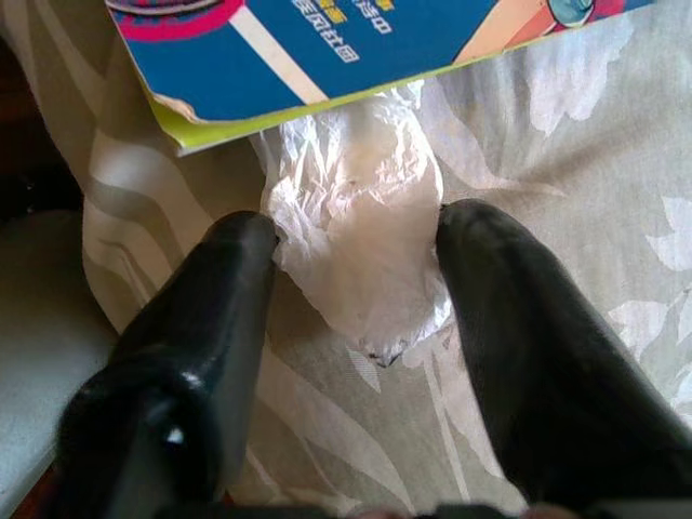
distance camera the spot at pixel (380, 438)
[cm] 13 centimetres
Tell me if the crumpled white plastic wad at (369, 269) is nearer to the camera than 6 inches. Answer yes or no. Yes
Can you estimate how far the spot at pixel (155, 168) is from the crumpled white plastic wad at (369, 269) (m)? 0.06 metres
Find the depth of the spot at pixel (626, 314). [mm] 139 millimetres
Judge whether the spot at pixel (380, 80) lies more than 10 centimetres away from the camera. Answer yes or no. No
